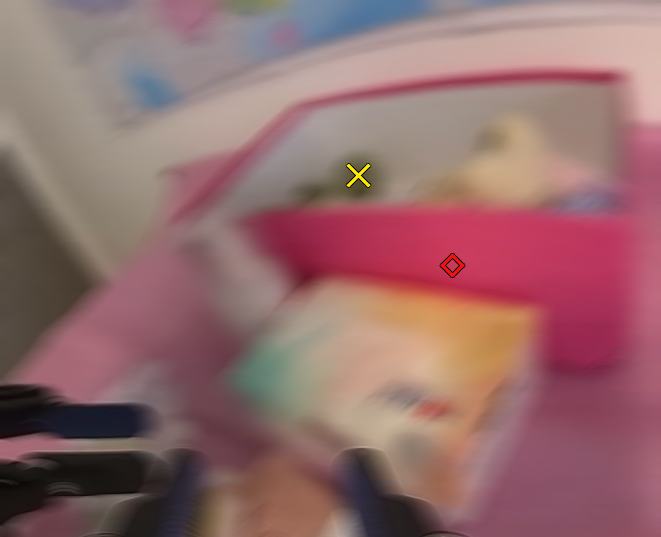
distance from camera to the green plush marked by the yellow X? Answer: Around 10.8 inches
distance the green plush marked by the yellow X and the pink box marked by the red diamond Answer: Around 3.9 inches
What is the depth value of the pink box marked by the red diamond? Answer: Around 8.0 inches
